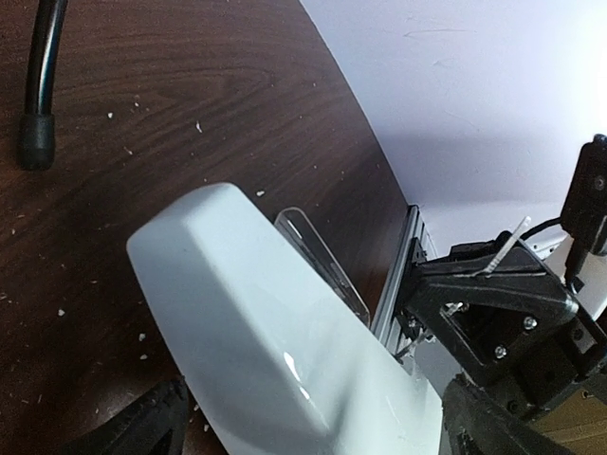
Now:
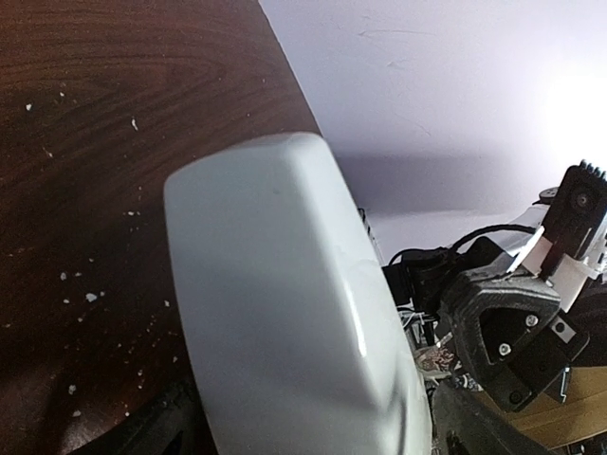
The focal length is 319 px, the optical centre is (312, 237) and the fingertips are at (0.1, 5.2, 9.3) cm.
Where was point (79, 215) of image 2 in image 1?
[156, 200]
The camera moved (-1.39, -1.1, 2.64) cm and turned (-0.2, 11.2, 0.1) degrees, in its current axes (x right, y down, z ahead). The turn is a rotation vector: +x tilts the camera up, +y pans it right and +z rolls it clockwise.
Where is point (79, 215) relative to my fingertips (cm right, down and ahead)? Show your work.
Same point in image 1: (156, 200)
Lens distortion: significant, but it mostly cancels in the depth
Corrected for the turn = (156, 200) rotated by (0.2, -11.2, -0.1) degrees = (69, 194)
Disparity in y = 194 - 215 = -21 px
Pixels from centre = 194 - 237 = -43 px
Depth = (focal length · move down - pixels from centre · move ahead) / disparity = (319 · (-1.1) - (-43) · 2.64) / (-21) = (-350.9 - (-113.52)) / (-21) = -237.38 / (-21) = 11.3 cm
Right of the camera ≈ -10.1 cm
Down from the camera ≈ -0.9 cm
Offset = (right, down, depth) - fingertips = (-10.1, -0.9, 11.3) - (0.1, 5.2, 9.3) = (-10.2, -6.1, 2.0) cm
Between the fingers? no
